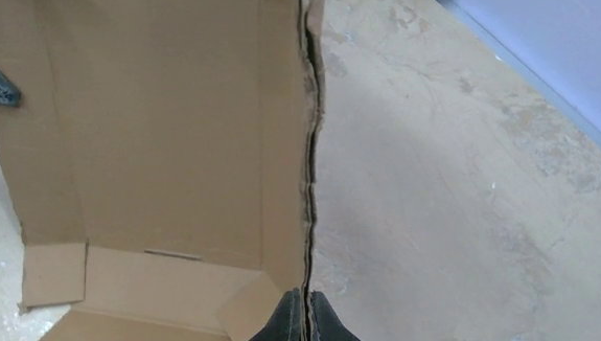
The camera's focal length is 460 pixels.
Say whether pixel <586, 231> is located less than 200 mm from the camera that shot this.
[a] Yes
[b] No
[b] No
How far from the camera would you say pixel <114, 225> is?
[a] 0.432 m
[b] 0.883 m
[a] 0.432 m
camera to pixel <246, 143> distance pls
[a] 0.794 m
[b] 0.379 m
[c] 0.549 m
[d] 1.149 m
[b] 0.379 m
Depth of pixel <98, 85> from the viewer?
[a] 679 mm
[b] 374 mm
[b] 374 mm
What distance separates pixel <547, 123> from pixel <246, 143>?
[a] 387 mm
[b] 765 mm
[a] 387 mm
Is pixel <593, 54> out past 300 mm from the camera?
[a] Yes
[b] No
[a] Yes
